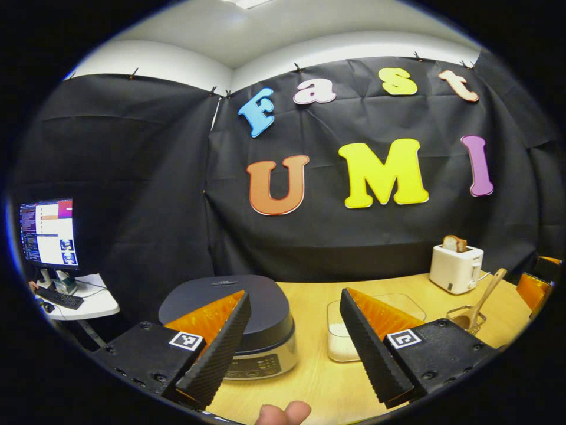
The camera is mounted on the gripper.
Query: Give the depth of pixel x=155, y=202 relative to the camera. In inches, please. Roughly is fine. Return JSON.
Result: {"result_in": 30}
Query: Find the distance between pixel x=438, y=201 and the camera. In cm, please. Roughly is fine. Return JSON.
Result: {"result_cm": 50}
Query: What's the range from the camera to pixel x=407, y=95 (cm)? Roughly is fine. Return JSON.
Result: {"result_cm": 51}
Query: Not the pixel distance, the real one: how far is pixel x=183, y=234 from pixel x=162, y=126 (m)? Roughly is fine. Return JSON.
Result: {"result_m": 0.66}
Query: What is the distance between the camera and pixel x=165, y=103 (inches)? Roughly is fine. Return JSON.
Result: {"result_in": 29}
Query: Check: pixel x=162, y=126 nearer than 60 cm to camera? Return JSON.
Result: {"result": false}
